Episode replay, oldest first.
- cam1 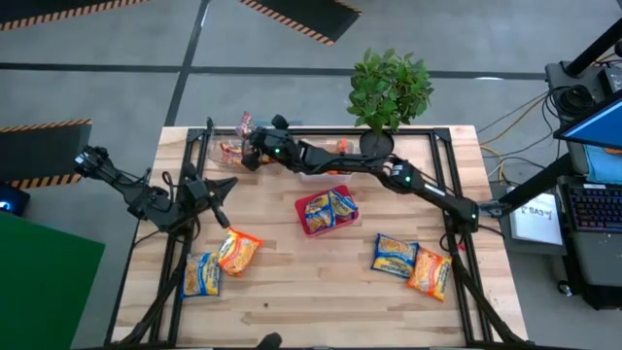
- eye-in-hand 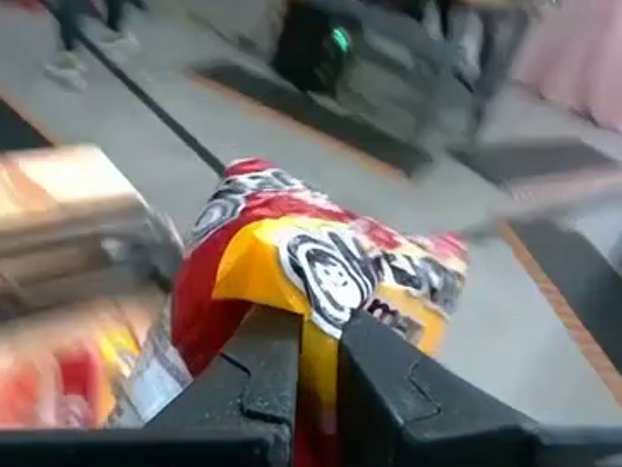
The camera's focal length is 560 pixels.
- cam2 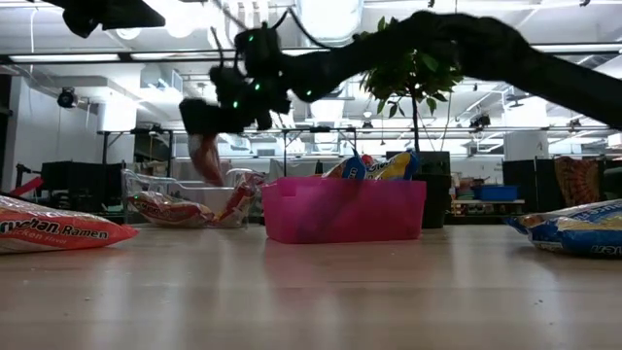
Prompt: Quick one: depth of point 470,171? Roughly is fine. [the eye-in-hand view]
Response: 3.1 m.

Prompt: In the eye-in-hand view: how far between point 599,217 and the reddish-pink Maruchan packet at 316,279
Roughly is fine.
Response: It's about 3.4 m.

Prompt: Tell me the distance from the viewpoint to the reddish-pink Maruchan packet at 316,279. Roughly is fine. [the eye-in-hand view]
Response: 0.1 m or so.

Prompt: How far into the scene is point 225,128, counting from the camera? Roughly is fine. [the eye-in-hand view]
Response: I'd estimate 2.7 m.

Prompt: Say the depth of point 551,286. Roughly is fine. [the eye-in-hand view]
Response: 2.3 m, roughly.

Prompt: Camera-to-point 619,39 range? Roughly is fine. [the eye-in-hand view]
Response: 4.2 m or so.

